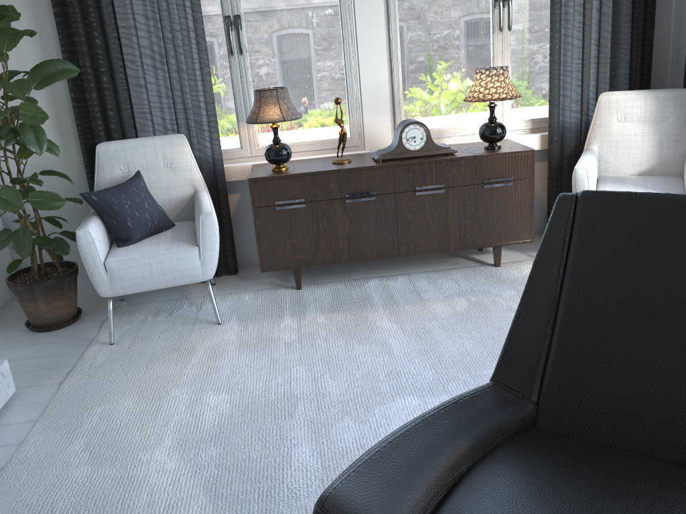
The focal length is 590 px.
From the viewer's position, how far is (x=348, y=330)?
254cm

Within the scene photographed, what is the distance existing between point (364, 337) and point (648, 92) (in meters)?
1.95

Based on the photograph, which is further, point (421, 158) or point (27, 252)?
point (421, 158)

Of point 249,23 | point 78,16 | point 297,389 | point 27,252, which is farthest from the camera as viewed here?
point 249,23

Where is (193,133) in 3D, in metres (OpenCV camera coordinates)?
(-0.78, -0.52, 3.11)

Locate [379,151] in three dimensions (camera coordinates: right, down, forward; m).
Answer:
(0.18, -0.41, 2.99)

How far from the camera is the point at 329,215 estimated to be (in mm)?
2900

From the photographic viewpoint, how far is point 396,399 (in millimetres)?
2009

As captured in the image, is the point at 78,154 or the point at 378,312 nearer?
the point at 378,312

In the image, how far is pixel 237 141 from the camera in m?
3.27

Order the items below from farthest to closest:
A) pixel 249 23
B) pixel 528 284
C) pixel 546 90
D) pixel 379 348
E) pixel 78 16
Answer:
pixel 546 90
pixel 249 23
pixel 78 16
pixel 379 348
pixel 528 284

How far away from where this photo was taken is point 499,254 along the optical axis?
3.06 meters

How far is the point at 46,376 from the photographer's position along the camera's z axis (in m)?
2.39

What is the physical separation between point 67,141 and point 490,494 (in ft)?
9.47

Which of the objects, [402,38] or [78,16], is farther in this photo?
[402,38]

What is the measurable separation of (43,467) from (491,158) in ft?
7.34

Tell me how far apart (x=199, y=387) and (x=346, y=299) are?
90 centimetres

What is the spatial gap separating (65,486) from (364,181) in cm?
176

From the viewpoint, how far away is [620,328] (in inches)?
47.1

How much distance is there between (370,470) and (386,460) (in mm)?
43

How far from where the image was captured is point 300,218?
9.48 ft

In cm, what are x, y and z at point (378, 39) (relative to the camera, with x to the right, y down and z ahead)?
(19, -103, 316)

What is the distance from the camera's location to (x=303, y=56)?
317cm
